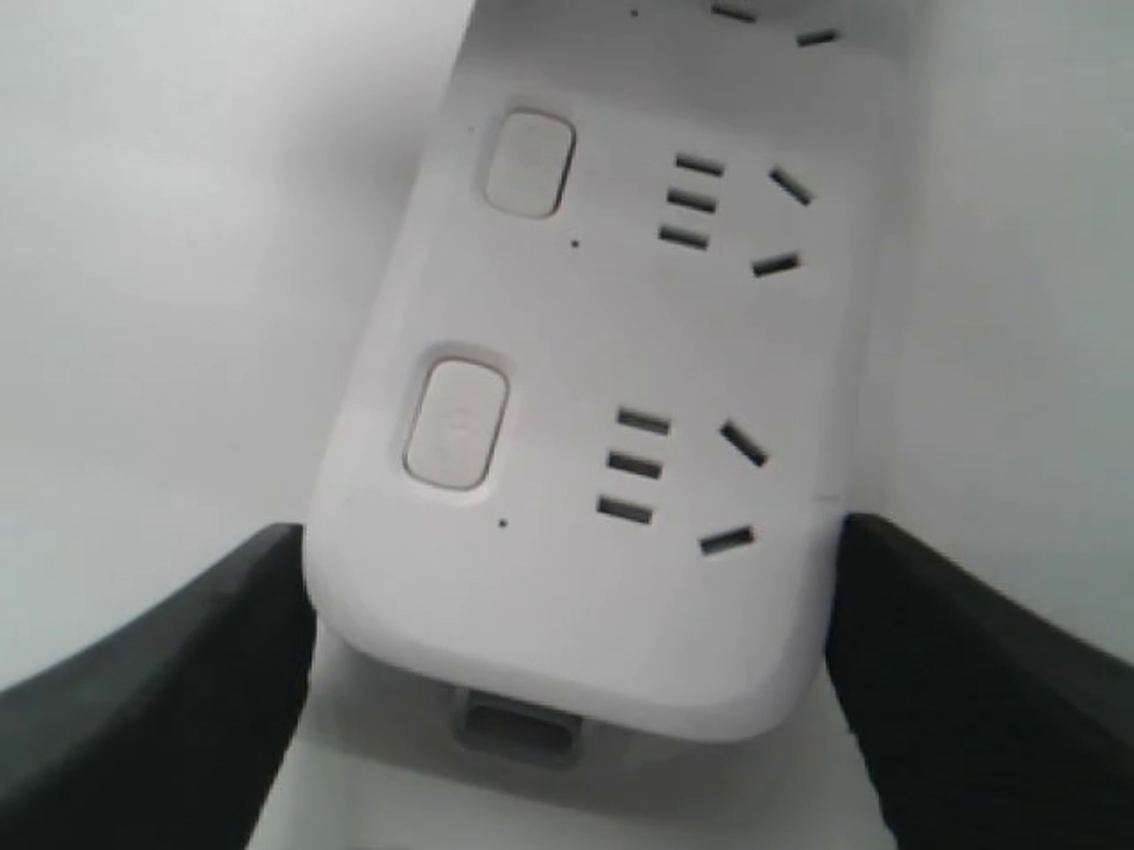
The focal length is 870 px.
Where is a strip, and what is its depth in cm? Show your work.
Location: (585, 355)
Edge pixels: (377, 303), (856, 381)
Apparent size = sqrt((856 - 377)^2 + (381 - 303)^2) = 485 px
Real size ≈ 6.5 cm
Distance = focal length * real size / apparent size = 870 * 6.5 / 485 = 11.7 cm
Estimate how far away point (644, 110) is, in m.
0.126
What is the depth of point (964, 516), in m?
0.148
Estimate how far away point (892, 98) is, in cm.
13.2
